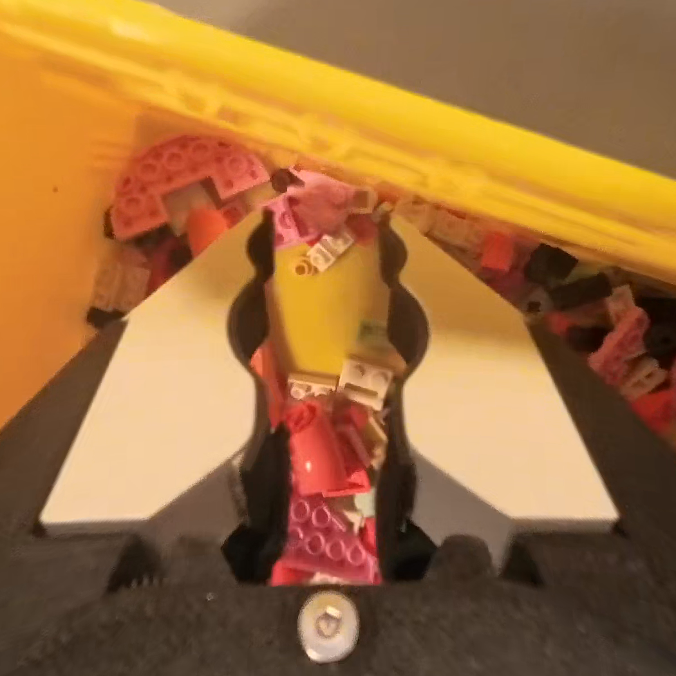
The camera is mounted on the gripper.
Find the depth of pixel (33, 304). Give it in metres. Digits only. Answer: 0.139
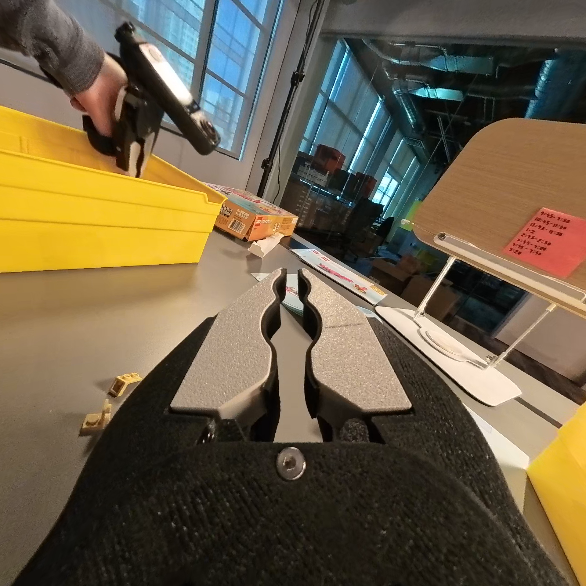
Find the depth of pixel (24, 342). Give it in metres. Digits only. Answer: 0.164
